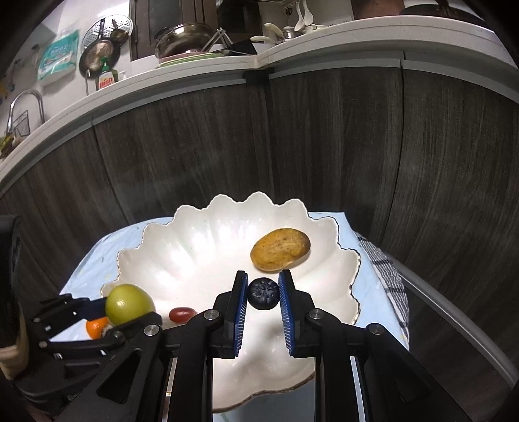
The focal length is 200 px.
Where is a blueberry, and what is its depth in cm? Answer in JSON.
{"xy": [263, 293], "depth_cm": 10.4}
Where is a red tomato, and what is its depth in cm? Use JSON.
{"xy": [182, 314], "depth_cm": 19.5}
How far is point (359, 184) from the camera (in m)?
0.321
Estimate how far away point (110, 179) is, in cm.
37.4
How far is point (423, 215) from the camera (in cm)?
22.2
